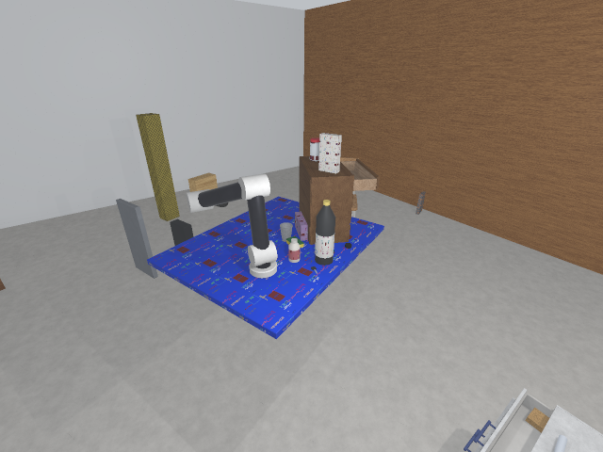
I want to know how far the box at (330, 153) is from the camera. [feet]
4.8ft
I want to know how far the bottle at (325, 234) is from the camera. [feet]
4.5ft
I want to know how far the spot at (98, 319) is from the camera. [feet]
7.4ft
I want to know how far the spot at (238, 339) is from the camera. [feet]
6.9ft
